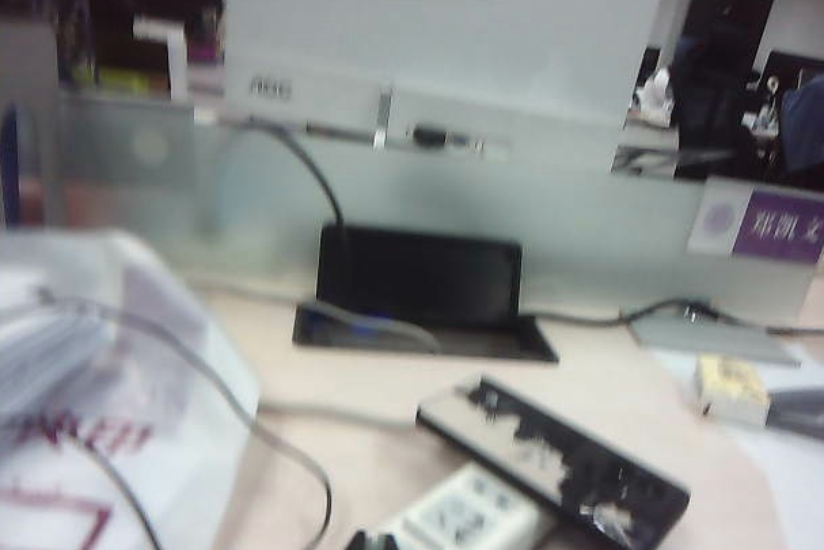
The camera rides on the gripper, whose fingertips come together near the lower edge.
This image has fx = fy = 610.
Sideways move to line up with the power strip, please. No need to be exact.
right: 3 centimetres
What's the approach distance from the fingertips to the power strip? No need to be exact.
approx. 17 centimetres
